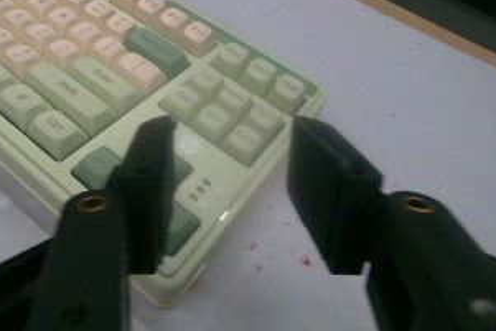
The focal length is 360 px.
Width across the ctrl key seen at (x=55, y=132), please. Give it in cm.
2.2 centimeters wide.

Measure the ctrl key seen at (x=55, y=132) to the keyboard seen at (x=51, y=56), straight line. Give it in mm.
About 55 millimeters, straight-line.

